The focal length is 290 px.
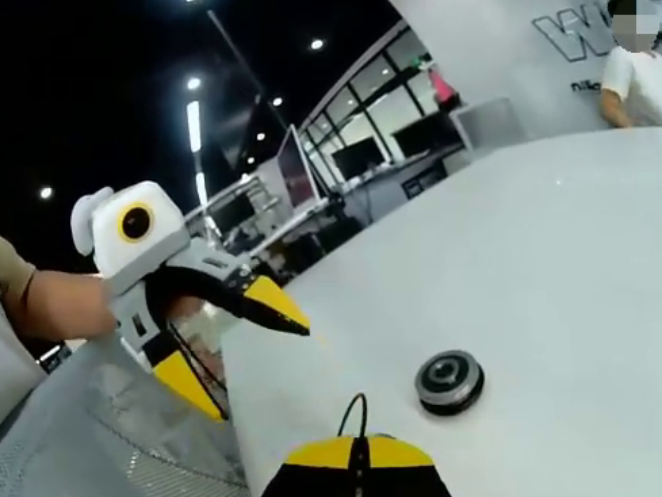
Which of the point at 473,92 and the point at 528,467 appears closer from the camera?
the point at 528,467

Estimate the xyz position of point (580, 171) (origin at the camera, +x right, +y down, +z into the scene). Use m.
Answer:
(0.444, -0.167, 0.363)

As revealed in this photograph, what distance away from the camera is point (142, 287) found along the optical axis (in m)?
0.179

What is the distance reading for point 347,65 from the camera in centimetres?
312.2

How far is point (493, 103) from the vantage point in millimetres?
1353

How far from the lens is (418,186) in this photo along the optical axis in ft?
6.747

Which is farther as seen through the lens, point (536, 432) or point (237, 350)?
point (237, 350)

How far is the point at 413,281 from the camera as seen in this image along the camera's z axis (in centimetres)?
33.4

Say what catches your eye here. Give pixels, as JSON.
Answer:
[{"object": "thin black rubber ring", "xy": [354, 417]}]

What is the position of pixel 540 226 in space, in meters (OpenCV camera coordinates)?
(0.251, -0.037, 0.280)

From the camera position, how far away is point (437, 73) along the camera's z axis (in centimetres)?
195.1

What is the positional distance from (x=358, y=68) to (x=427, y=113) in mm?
1033

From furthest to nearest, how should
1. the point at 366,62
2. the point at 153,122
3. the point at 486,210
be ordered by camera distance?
the point at 366,62 > the point at 153,122 > the point at 486,210

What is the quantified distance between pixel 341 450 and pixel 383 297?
0.265 m

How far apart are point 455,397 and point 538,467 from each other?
2.57 inches

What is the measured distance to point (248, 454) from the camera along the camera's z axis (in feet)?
0.634

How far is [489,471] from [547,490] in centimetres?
3.4

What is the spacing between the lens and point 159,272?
0.658ft
